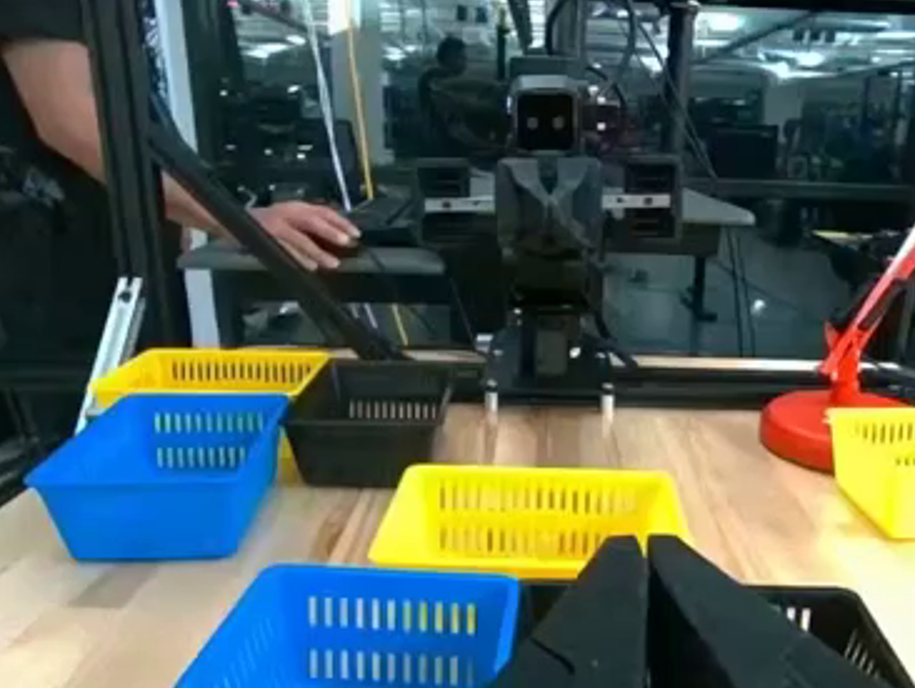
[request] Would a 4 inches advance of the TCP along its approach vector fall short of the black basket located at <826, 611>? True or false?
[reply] True.
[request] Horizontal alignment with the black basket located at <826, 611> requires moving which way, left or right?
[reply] Right.
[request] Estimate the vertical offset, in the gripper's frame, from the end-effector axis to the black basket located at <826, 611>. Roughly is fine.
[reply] Down 6 inches.
